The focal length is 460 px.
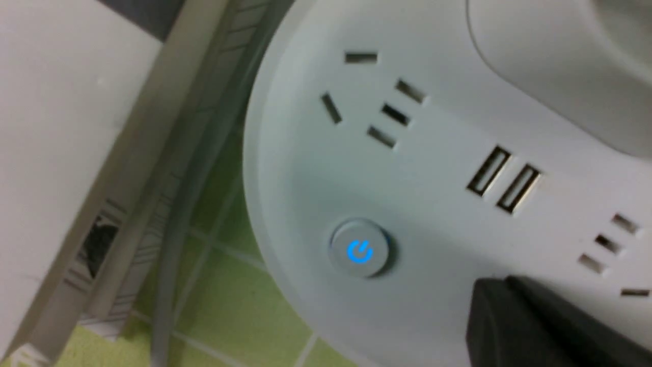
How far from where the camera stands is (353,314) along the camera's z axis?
0.424 feet

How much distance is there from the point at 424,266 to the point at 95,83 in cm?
9.3

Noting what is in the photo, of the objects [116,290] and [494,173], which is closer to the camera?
[494,173]

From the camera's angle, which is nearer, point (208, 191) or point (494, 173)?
point (494, 173)

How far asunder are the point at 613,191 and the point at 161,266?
0.139m

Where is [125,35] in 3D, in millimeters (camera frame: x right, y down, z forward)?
(-48, -35, 106)

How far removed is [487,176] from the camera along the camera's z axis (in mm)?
116

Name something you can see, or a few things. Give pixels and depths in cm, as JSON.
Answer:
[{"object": "lit button", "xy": [359, 249], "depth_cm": 12.1}]

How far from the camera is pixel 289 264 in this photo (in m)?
0.128

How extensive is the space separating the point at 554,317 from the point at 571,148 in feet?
0.133

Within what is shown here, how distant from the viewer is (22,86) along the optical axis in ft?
0.361

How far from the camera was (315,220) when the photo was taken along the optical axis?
4.80 inches

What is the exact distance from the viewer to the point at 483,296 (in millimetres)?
114

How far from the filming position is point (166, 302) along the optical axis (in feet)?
0.541

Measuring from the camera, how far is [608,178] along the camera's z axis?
114 mm

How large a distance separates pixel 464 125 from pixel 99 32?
0.088 metres

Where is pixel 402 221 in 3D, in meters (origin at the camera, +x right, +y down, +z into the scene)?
(0.017, 0.008, 0.120)

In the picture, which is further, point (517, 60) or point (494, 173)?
point (494, 173)
